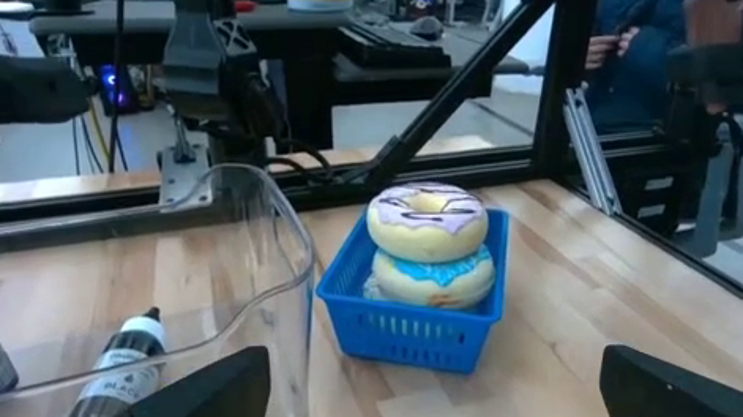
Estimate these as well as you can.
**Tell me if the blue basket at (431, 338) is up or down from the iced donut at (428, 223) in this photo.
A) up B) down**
B

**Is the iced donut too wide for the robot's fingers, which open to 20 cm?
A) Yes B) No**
B

